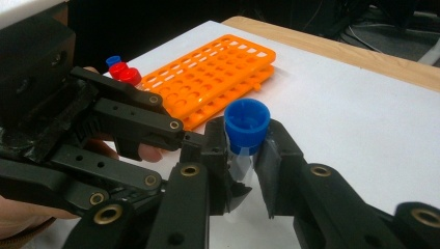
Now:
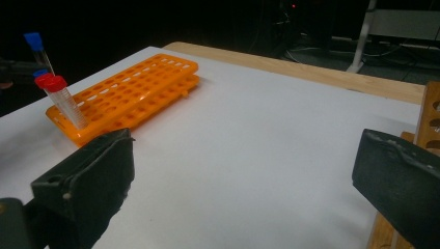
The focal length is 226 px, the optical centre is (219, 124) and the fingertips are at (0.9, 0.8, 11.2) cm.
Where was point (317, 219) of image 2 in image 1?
out of view
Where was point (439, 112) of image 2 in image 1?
out of view
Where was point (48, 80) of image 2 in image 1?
[123, 72]
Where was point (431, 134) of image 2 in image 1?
out of view
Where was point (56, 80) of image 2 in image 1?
[132, 74]
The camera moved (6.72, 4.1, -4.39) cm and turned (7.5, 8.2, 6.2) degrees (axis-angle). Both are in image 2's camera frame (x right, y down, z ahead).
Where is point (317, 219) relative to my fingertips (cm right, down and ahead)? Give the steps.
Match in image 1: out of view, so can't triangulate
Depth ≈ 22.2 cm
Right of the camera = (x − centre x) × depth / focal length = (317 − 219) × 22.2 / 226 = 9.6 cm
Down from the camera = (y − centre y) × depth / focal length = (219 − 124) × 22.2 / 226 = 9.3 cm
From the fingertips = (right, down, depth) − fingertips = (9.6, 9.3, 22.2) − (0.9, 0.8, 11.2) = (8.7, 8.5, 11.0) cm
If I closed now, would that point be between the fingertips? no
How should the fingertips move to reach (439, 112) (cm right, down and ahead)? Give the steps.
Match in image 1: out of view, so can't triangulate
Depth ≈ 19.2 cm
Right of the camera ≈ 18.9 cm
Down from the camera ≈ -1.0 cm
From the fingertips = (right, down, depth) − fingertips = (18.9, -1.0, 19.2) − (0.9, 0.8, 11.2) = (18.0, -1.8, 8.0) cm
If I closed now, would that point be between the fingertips? no
